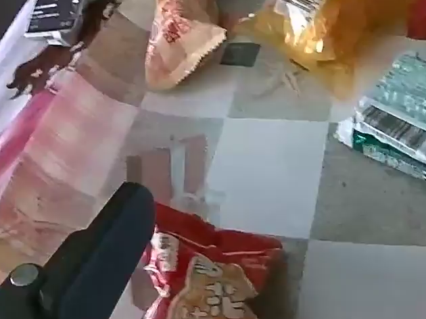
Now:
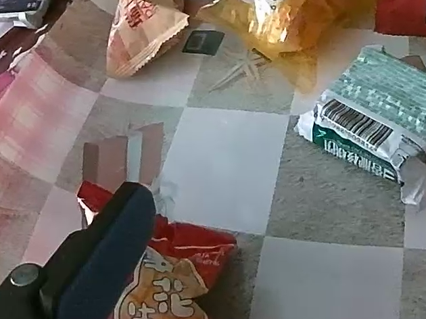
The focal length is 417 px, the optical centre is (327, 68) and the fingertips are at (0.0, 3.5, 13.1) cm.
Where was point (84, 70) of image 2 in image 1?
[123, 86]
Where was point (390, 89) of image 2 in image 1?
out of view
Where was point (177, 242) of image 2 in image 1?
[225, 249]
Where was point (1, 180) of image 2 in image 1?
[46, 195]
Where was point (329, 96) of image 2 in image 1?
[367, 102]
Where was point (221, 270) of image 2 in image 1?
[269, 273]
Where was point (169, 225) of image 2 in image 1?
[216, 232]
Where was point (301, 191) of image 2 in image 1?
[344, 195]
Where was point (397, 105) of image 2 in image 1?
out of view
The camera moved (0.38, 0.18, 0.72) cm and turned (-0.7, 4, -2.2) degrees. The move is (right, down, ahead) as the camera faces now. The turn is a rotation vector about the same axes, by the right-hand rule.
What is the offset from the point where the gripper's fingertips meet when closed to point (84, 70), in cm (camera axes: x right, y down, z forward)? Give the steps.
Match in image 1: (123, 86)
Lens distortion: too large to triangulate
Estimated depth ≈ 23.7 cm
Right of the camera ≈ -15.8 cm
Down from the camera ≈ 0.1 cm
From the fingertips = (right, down, depth) - fingertips = (-15.8, 0.1, 23.7) - (0.0, 3.5, 13.1) = (-15.8, -3.4, 10.6) cm
Between the fingers? no
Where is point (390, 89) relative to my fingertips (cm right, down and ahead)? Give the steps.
Match in image 1: out of view, so can't triangulate
Estimated depth ≈ 19.2 cm
Right of the camera = (x - centre x) * depth / focal length = (390 - 327) * 19.2 / 417 = 2.9 cm
Down from the camera = (y - centre y) * depth / focal length = (89 - 68) * 19.2 / 417 = 1.0 cm
From the fingertips = (right, down, depth) - fingertips = (2.9, 1.0, 19.2) - (0.0, 3.5, 13.1) = (2.9, -2.5, 6.1) cm
Between the fingers? no
